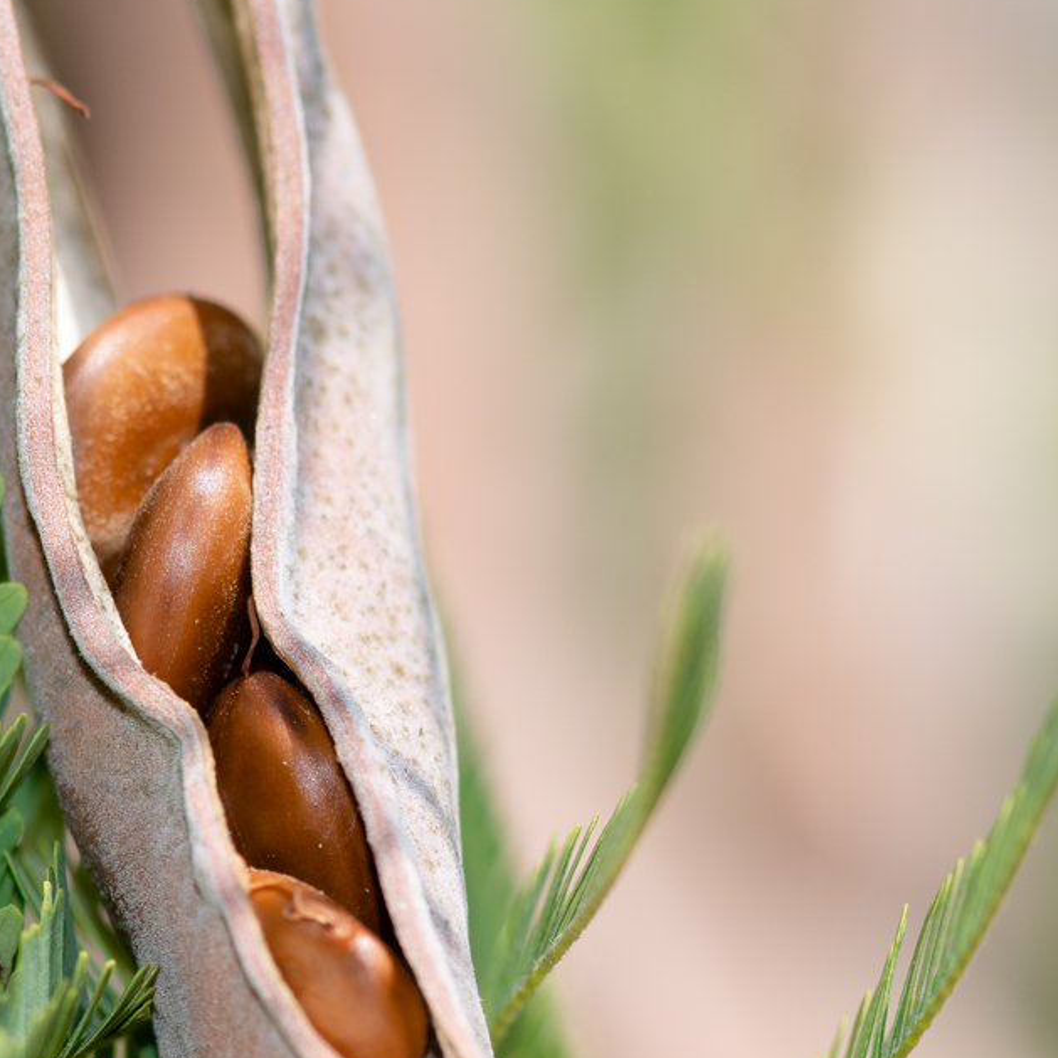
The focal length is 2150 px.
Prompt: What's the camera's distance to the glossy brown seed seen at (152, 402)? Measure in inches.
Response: 2.3

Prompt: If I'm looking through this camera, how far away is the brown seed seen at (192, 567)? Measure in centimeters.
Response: 5.3

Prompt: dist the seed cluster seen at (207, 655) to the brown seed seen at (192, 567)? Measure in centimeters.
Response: 0.2

